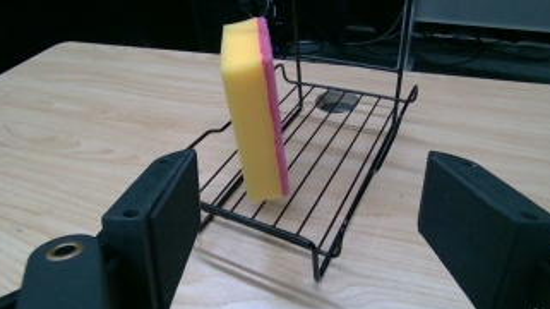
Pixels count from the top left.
Question: Tell me the distance from the camera to the sponge. (in inches) Number only.
Answer: 8.2

Question: Tell me the distance from the camera to the rack. (in inches) Number only.
Answer: 15.6

Question: Before the grasp: does the sponge fit within a 3in grip aperture? Reply YES or NO.
Answer: YES

Question: The length of the sponge is what? (in inches) Number only.
Answer: 4.8

